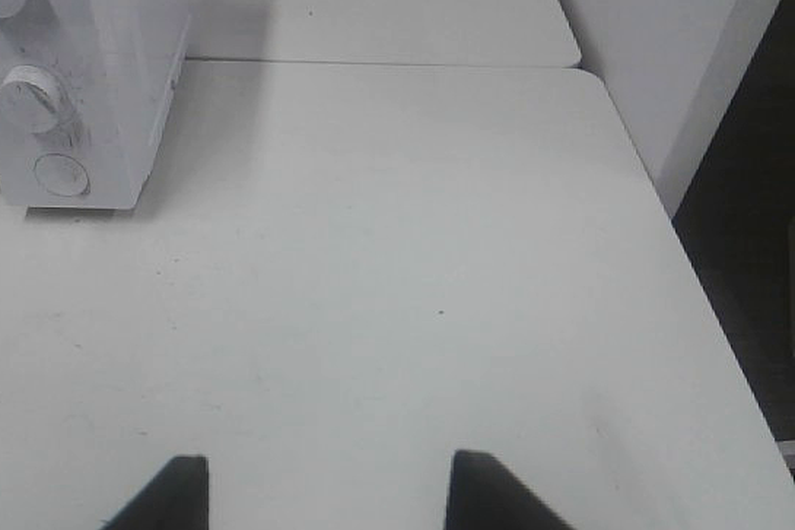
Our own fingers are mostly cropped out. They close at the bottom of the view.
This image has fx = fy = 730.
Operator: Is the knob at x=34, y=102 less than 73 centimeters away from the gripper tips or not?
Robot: yes
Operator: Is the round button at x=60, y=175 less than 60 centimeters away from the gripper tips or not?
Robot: yes
